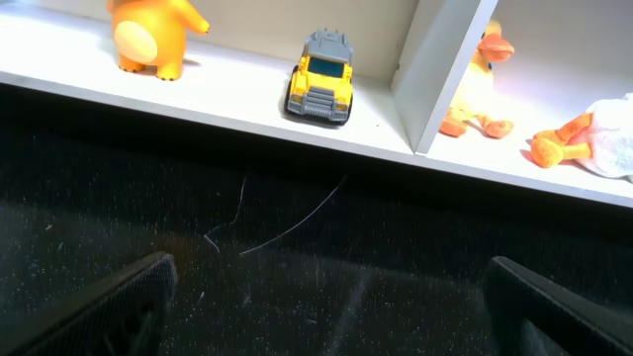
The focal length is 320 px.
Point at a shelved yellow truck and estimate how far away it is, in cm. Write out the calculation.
Position in the image: (319, 95)
Edges: (315, 117), (335, 32)
Span in the image = √((335 − 315)² + (117 − 32)²) = 87 px
Real span ≈ 8.3 cm
Distance = focal length × real span / span in the image = 320 × 8.3 / 87 = 30.5 cm
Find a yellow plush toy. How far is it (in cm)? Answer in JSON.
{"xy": [150, 21], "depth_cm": 28.5}
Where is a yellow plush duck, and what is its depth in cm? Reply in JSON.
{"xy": [473, 99], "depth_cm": 34.4}
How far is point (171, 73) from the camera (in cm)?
32.2
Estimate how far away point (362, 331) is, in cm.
25.1
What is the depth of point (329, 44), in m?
0.283
